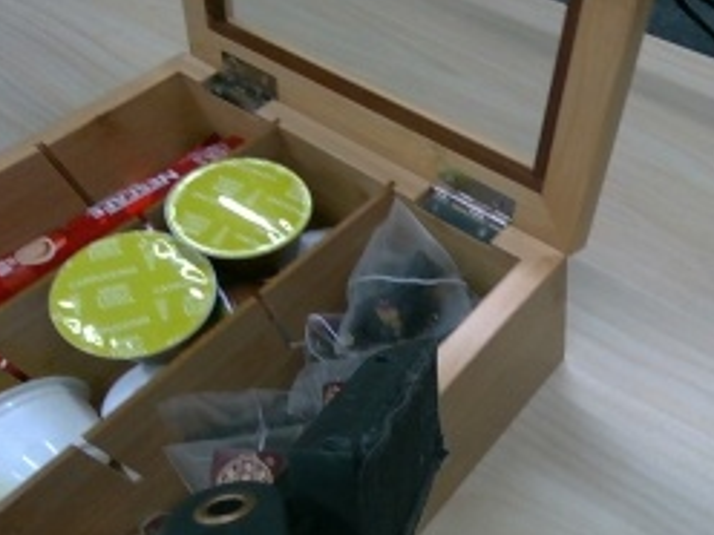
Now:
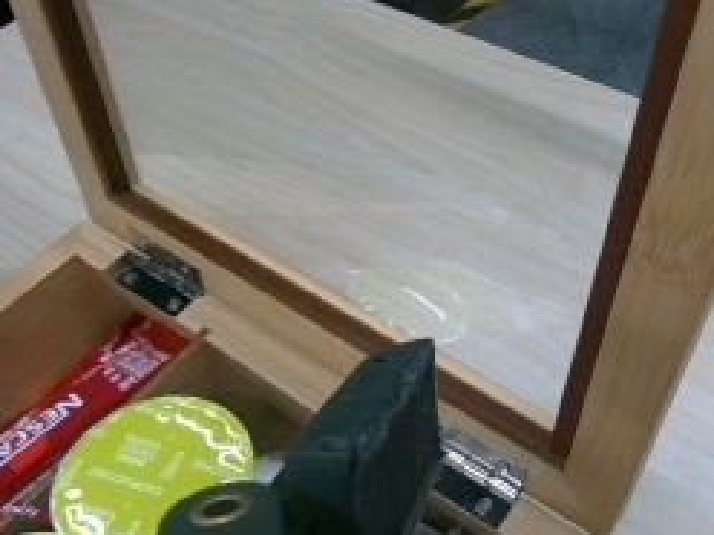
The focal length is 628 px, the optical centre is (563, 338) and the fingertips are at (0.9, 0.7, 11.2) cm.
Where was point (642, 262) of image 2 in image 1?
out of view
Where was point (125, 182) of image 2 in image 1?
[222, 14]
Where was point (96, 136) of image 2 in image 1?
out of view
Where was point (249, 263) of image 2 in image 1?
[317, 69]
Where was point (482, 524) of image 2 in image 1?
[479, 243]
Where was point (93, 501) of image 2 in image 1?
[196, 212]
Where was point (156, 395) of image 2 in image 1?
[240, 157]
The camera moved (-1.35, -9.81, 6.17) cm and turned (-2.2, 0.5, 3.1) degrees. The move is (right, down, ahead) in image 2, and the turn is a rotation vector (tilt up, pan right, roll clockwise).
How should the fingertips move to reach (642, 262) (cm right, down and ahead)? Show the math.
In image 1: out of view, so can't triangulate
Depth by eye: about 12.3 cm
Right of the camera = (x - centre x) * depth / focal length = (642 - 563) * 12.3 / 628 = 1.5 cm
Down from the camera = (y - centre y) * depth / focal length = (262 - 338) * 12.3 / 628 = -1.5 cm
Offset = (right, down, depth) - fingertips = (1.5, -1.5, 12.3) - (0.9, 0.7, 11.2) = (0.6, -2.2, 1.1) cm
Between the fingers? no
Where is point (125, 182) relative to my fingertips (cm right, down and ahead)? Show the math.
In image 1: (222, 14)
Lens distortion: small
Corrected for the turn = (222, 14) rotated by (2.2, -0.5, -3.1) degrees = (190, 1)
Shift in y = 1 - 182 = -181 px
Pixels from centre = 1 - 338 = -337 px
Depth = (focal length * move down - pixels from centre * move ahead) / shift = (628 * (-9.81) - (-337) * 6.17) / (-181) = (-6160.68 - (-2079.29)) / (-181) = -4081.39 / (-181) = 22.5 cm
Right of the camera: about -15.9 cm
Down from the camera: about -5.7 cm
Offset = (right, down, depth) - fingertips = (-15.9, -5.7, 22.5) - (0.9, 0.7, 11.2) = (-16.8, -6.4, 11.3) cm
Between the fingers? no
